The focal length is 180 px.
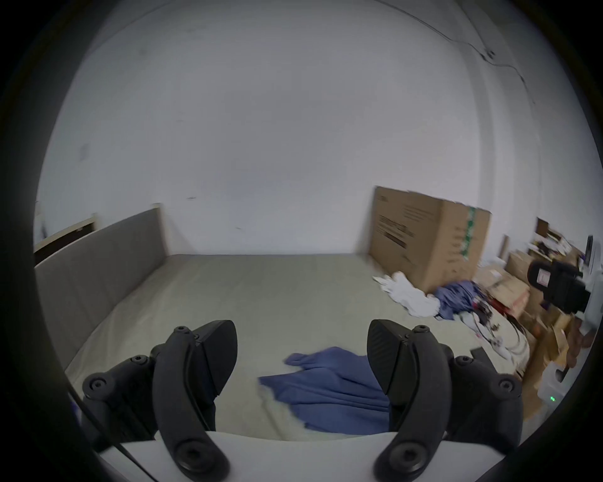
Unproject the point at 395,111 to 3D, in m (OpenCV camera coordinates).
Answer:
(0.690, -0.958, 0.959)

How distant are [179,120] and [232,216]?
78.7 cm

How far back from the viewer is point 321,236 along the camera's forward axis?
122.0 centimetres

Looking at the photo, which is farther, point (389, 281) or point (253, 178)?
point (253, 178)

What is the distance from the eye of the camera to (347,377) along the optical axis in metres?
0.398

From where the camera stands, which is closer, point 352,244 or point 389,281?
point 389,281

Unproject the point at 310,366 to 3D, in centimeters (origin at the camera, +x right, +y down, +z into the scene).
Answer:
(2.4, 37.1, 44.2)

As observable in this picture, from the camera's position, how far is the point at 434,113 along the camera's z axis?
96.2 cm

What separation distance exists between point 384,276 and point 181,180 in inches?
55.71

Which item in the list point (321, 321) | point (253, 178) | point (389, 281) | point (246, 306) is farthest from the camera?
point (253, 178)

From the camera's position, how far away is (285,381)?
392 millimetres

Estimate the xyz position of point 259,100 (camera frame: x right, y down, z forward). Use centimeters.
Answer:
(-26.1, -87.5, 85.7)

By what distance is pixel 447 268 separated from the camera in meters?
0.696

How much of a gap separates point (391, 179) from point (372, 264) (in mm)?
636

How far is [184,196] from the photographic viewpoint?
100.0 cm

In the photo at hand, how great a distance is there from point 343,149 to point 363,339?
106.5 centimetres

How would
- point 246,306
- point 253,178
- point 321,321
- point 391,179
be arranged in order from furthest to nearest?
point 391,179
point 253,178
point 246,306
point 321,321

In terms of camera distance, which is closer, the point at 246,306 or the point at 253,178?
the point at 246,306

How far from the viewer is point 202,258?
106.6 centimetres

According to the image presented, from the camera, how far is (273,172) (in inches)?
40.81

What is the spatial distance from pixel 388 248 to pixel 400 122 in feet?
3.098

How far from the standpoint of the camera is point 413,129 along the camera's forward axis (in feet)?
3.322

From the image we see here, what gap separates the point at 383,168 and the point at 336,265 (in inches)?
30.03
